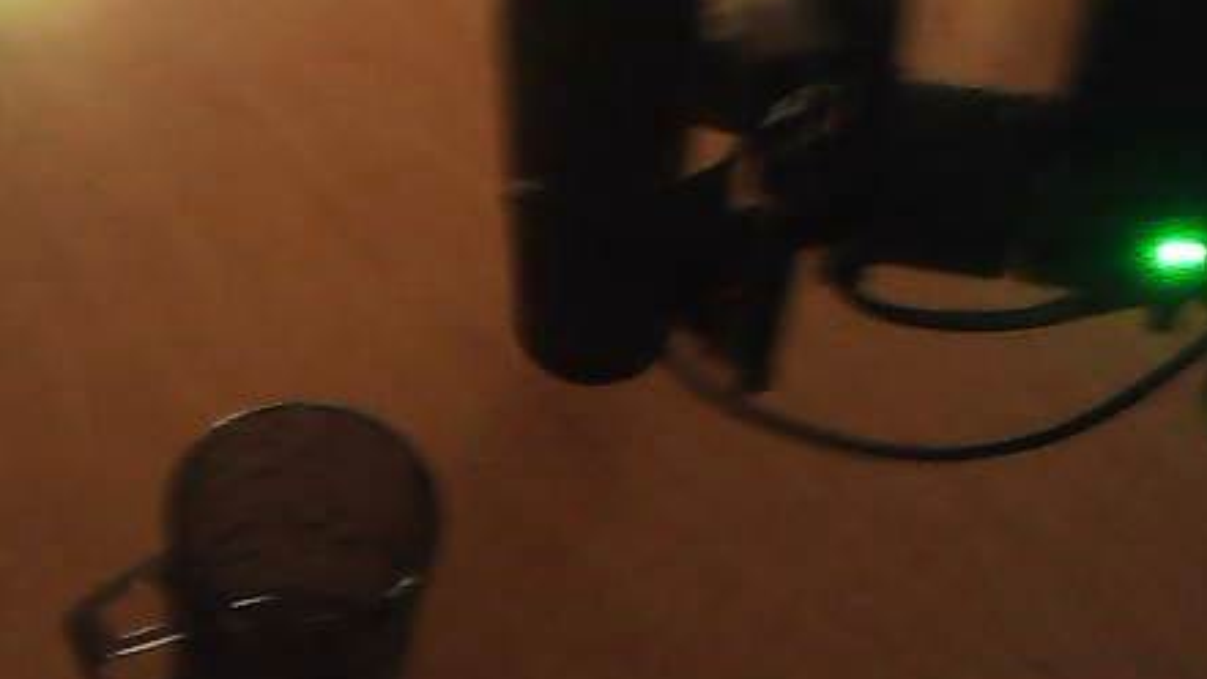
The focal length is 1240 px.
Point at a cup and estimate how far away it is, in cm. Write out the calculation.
Position in the image: (305, 516)
Edges: (143, 561), (409, 636)
Span in the image = √((409 − 143)² + (636 − 561)²) = 276 px
Actual span ≈ 7.8 cm
Depth = focal length × actual span ÷ span in the image = 1240 × 7.8 ÷ 276 = 35.0 cm
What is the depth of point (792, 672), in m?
0.449
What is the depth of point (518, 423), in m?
0.516
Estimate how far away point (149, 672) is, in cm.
40.4
